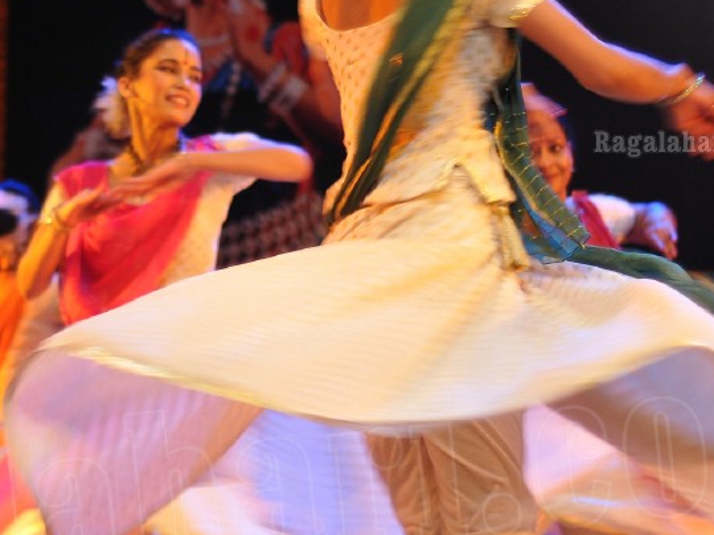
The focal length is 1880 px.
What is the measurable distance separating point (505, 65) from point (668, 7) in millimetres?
2731

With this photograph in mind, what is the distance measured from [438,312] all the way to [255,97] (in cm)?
310

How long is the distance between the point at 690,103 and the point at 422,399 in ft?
1.87

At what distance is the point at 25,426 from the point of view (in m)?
2.49

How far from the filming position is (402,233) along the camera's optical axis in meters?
2.74

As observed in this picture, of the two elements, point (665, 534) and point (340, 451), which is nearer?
point (340, 451)

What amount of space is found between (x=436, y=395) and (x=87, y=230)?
6.39ft

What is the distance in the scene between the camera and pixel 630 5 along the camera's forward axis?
546 cm

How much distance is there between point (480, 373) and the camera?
255 cm

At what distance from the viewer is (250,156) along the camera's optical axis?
4011mm

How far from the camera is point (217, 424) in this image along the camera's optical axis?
271cm

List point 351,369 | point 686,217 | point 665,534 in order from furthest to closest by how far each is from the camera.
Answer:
point 686,217 > point 665,534 > point 351,369

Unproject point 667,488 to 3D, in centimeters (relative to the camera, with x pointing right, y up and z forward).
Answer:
(45, -32, 279)

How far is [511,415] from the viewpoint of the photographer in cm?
278

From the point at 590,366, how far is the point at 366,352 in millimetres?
297

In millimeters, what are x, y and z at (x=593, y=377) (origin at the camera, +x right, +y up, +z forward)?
(305, -143, 2470)

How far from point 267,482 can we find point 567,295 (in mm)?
697

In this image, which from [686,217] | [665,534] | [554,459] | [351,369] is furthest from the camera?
[686,217]

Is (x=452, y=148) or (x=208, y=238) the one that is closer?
(x=452, y=148)

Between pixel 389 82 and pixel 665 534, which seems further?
pixel 665 534

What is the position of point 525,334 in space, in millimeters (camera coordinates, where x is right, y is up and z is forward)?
(231, -93, 2610)

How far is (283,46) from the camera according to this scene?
5.65m

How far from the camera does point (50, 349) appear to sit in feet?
8.13
